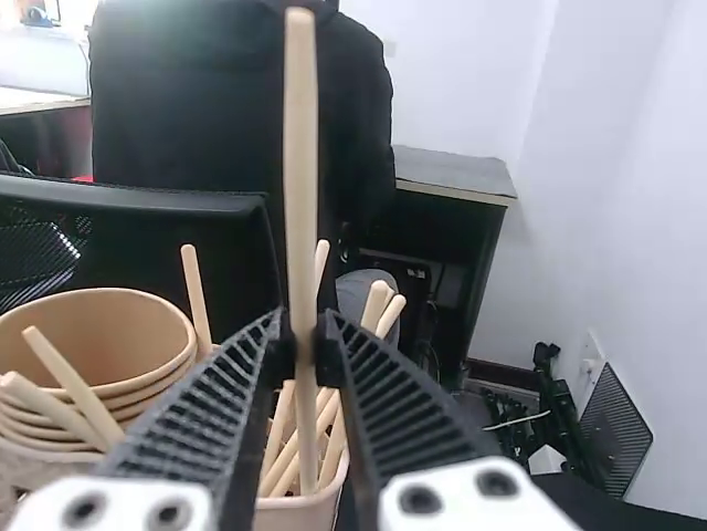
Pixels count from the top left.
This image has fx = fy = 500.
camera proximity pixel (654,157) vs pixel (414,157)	pixel (654,157)
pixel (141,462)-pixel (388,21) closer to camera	pixel (141,462)
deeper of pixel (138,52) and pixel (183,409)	pixel (138,52)
